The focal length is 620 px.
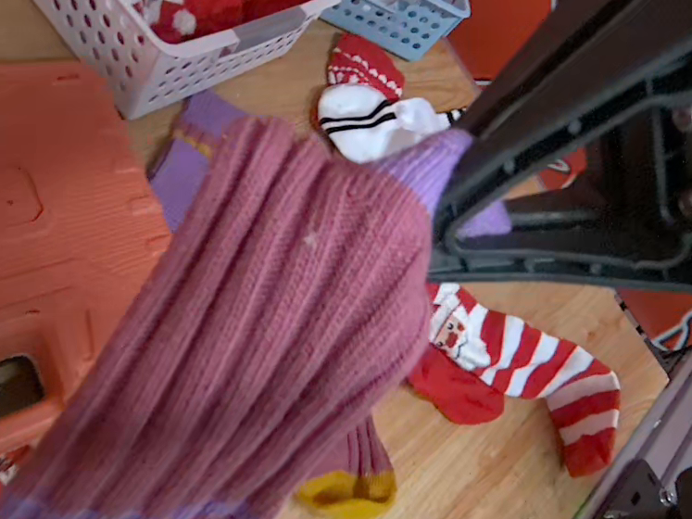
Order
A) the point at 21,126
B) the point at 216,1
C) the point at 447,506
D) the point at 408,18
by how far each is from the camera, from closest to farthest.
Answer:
the point at 21,126
the point at 447,506
the point at 216,1
the point at 408,18

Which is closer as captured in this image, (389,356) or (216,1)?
(389,356)

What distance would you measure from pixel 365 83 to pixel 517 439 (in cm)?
32.5

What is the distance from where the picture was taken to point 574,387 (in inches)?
20.58

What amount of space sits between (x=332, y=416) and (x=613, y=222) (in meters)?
0.086

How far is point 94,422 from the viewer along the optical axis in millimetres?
125

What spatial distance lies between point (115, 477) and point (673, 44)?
0.451 ft

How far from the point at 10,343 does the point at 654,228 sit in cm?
26.8

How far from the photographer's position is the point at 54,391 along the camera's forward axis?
0.983ft

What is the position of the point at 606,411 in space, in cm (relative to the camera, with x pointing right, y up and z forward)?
(19.8, -10.6, 50.2)

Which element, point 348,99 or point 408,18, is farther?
point 408,18

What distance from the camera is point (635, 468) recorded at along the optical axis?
586mm

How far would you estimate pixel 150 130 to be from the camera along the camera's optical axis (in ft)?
1.467

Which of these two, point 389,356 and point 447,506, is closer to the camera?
point 389,356

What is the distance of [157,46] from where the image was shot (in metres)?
0.373

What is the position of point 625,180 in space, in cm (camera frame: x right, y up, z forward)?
(6.9, 1.9, 15.7)

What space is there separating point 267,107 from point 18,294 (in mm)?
286

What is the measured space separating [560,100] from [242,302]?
3.06 inches

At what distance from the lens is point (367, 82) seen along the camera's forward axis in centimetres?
59.9

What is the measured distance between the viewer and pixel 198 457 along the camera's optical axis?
0.126 m

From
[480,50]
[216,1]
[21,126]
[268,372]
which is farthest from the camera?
[480,50]

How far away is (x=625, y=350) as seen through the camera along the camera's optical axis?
66.8 centimetres

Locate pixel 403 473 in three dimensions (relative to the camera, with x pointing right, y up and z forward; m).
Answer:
(0.038, -0.137, 0.449)
